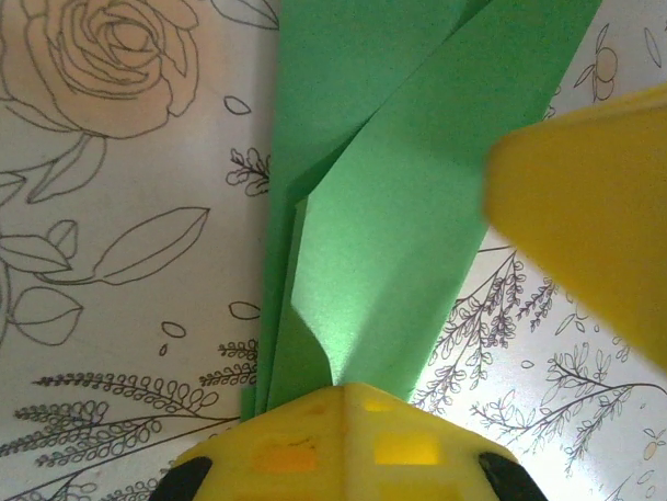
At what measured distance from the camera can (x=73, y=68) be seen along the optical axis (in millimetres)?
62

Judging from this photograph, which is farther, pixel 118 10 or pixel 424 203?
pixel 424 203

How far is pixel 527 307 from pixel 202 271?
89 millimetres

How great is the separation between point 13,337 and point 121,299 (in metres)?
0.02

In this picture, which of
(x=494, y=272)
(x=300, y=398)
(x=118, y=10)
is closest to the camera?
(x=118, y=10)

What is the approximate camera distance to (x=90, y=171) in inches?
2.57

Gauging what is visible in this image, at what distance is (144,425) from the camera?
7.6 cm

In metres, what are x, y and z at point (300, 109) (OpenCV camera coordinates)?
(-0.006, -0.026, 0.077)

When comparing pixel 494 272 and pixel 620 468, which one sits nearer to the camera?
pixel 494 272

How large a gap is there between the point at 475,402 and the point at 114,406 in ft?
0.29

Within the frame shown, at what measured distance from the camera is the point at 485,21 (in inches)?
3.51

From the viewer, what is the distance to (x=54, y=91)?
0.201 ft

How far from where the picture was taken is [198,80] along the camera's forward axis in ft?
0.23

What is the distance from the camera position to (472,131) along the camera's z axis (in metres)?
0.09

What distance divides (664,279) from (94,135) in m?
0.08

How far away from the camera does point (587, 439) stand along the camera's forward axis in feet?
0.48

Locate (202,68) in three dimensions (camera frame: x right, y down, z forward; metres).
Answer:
(-0.021, -0.030, 0.070)
